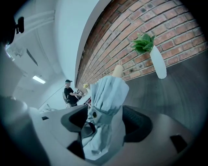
- Could you work out the distance between the spot at pixel 87,49 and the spot at pixel 135,86 (centimetres)? Digits only.
= 74.2
- Which has more distance from the camera: the spot at pixel 87,49 or the spot at pixel 135,86?
= spot at pixel 87,49
- Please determine how far apart the spot at pixel 103,57 and the spot at pixel 99,50 are. In centimetres, please. Digits only.
= 8.5
- What distance is there between the spot at pixel 143,79 and the spot at pixel 89,76 (centimetres)? Digits only.
= 96.6
- Report the depth value at the spot at pixel 103,57. In centimetres, please. Digits only.
= 54.3
